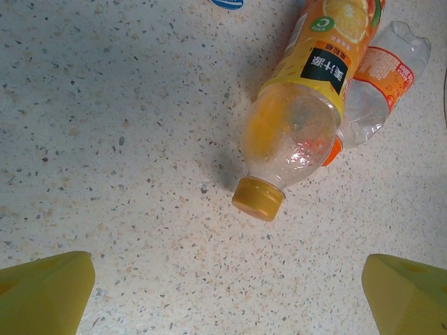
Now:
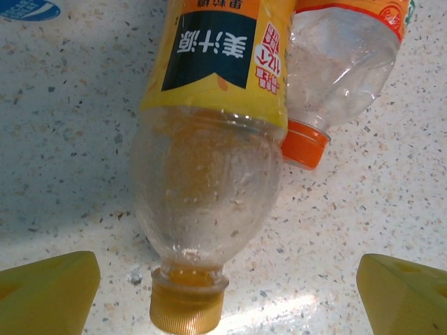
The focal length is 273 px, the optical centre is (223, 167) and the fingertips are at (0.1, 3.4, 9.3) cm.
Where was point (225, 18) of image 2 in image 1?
[337, 60]
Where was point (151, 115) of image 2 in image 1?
[291, 86]
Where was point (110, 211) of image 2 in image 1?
[206, 136]
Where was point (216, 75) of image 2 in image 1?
[329, 82]
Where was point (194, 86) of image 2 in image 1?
[319, 82]
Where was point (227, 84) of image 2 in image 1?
[333, 89]
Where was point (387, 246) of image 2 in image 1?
[338, 240]
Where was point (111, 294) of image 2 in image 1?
[186, 191]
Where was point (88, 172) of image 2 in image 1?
[203, 106]
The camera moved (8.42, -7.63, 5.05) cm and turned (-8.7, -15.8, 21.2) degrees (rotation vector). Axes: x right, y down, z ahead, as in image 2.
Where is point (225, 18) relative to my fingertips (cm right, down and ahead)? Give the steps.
In image 1: (337, 60)
Lens distortion: small
With the camera's turn undone = (337, 60) rotated by (8.7, 15.8, -21.2) degrees = (383, -73)
Parallax in x = 383 − 225 = 158 px
Pixels from centre = 383 − 223 = 160 px
Depth = (focal length × move right − pixels from centre × move ahead) ÷ parallax = (273 × 8.42 − 160 × 5.05) ÷ 158 = (2298.66 − 808) ÷ 158 = 1490.66 ÷ 158 = 9.4 cm
Right of the camera = (x − centre x) × depth ÷ focal length = (225 − 223) × 9.4 ÷ 273 = 0.1 cm
Down from the camera = (y − centre y) × depth ÷ focal length = (18 − 167) × 9.4 ÷ 273 = -5.1 cm
Offset = (right, down, depth) − fingertips = (0.1, -5.1, 9.4) − (0.1, 3.4, 9.3) = (0.0, -8.5, 0.1) cm
If I closed now, would that point be between the fingertips? no
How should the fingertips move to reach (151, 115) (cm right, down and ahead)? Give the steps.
In image 1: (291, 86)
Lens distortion: small
With the camera's turn undone = (291, 86) rotated by (8.7, 15.8, -21.2) degrees = (335, -11)
Parallax in x = 335 − 151 = 184 px
Pixels from centre = 335 − 223 = 112 px
Depth = (focal length × move right − pixels from centre × move ahead) ÷ parallax = (273 × 8.42 − 112 × 5.05) ÷ 184 = (2298.66 − 565.6) ÷ 184 = 1733.06 ÷ 184 = 9.4 cm
Right of the camera = (x − centre x) × depth ÷ focal length = (151 − 223) × 9.4 ÷ 273 = -2.5 cm
Down from the camera = (y − centre y) × depth ÷ focal length = (115 − 167) × 9.4 ÷ 273 = -1.8 cm
Offset = (right, down, depth) − fingertips = (-2.5, -1.8, 9.4) − (0.1, 3.4, 9.3) = (-2.6, -5.2, 0.1) cm
If I closed now, would that point be between the fingertips? no
